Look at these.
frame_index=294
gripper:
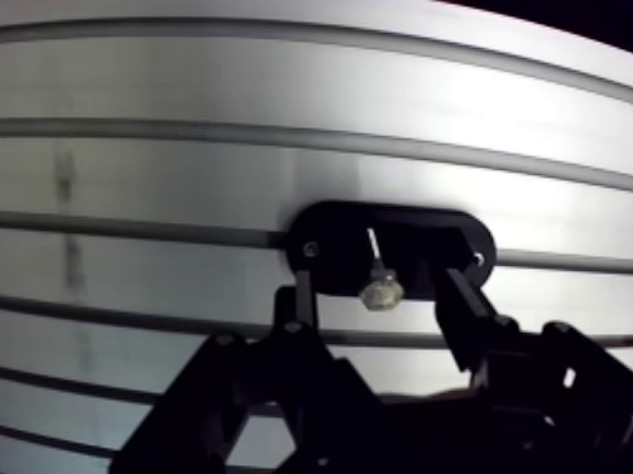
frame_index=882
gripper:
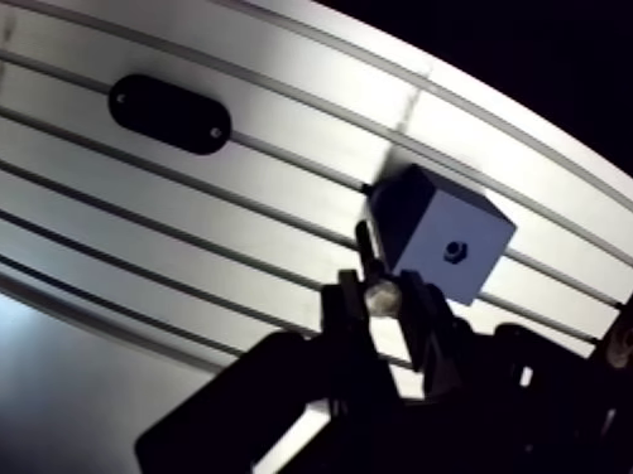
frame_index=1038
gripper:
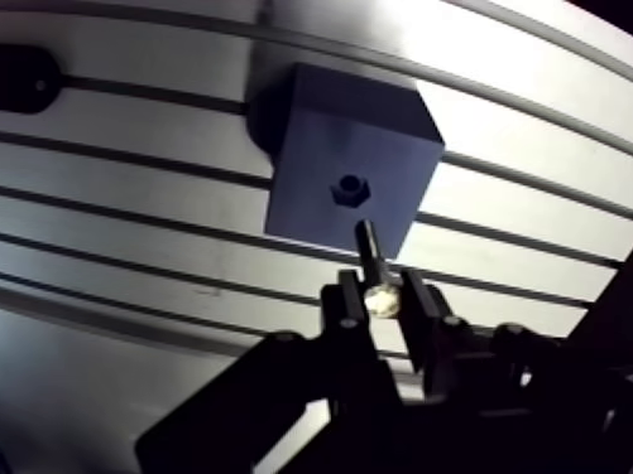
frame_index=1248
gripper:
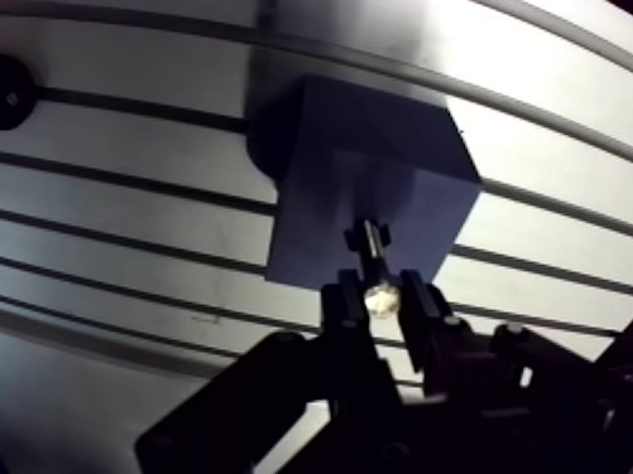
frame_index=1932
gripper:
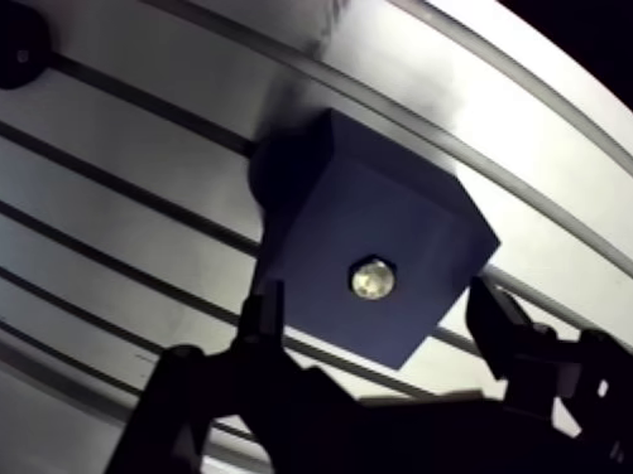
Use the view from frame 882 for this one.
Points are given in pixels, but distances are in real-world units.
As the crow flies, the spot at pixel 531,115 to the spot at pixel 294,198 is 22 centimeters.
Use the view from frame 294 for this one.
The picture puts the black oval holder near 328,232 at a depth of 22 centimeters.
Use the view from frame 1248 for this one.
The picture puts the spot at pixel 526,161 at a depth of 25 centimeters.
